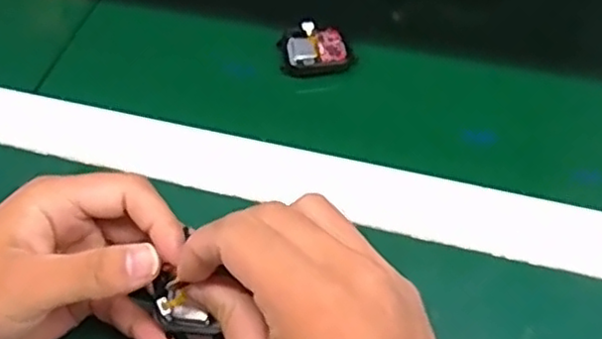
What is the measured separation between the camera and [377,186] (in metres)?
0.377

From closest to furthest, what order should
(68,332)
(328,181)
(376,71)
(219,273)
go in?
(219,273) < (68,332) < (328,181) < (376,71)

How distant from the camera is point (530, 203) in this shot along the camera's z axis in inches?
14.29

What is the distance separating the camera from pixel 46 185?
293 mm

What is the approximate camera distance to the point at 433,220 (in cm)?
36.1

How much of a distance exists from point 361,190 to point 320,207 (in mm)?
108

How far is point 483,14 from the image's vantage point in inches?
41.21

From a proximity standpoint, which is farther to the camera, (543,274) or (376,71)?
(376,71)

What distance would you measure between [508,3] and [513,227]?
2.480ft

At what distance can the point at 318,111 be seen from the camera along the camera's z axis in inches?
16.70

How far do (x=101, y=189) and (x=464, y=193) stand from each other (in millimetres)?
190

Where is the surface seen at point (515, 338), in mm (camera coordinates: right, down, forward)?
(100, 79, 320)

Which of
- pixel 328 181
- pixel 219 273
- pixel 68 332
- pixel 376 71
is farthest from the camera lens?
pixel 376 71

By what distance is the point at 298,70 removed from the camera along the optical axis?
1.418 ft

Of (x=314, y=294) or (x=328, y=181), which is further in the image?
(x=328, y=181)

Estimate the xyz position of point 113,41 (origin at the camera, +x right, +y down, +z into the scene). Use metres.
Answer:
(-0.127, -0.087, 0.464)

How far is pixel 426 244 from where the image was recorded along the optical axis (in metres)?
0.355

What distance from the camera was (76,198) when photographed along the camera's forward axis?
11.37 inches

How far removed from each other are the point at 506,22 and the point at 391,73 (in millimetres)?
683

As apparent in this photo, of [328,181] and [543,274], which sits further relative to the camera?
[328,181]

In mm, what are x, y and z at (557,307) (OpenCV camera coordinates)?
(122, 66, 327)

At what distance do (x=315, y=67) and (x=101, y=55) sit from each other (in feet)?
0.481

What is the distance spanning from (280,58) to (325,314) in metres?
0.251
